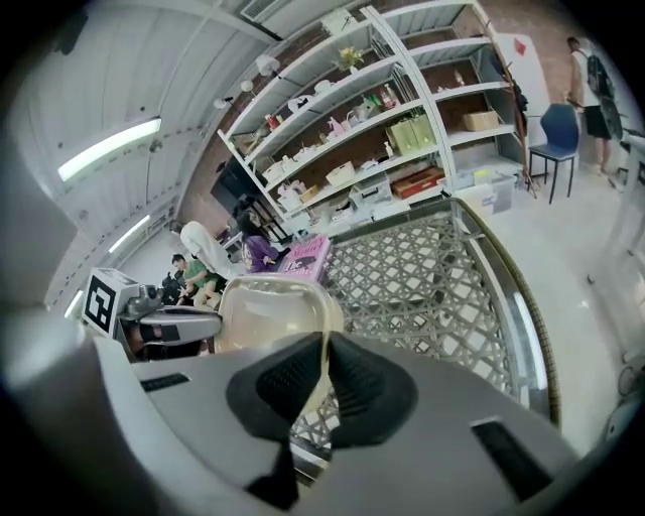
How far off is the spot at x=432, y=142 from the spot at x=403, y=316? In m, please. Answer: 1.580 metres
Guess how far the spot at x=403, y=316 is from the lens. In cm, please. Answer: 22.7 centimetres
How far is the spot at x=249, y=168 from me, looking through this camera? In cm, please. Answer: 158.3 centimetres
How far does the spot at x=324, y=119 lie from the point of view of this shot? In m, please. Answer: 1.499 metres
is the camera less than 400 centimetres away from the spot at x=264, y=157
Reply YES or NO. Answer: YES
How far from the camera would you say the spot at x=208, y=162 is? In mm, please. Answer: 2238 millimetres
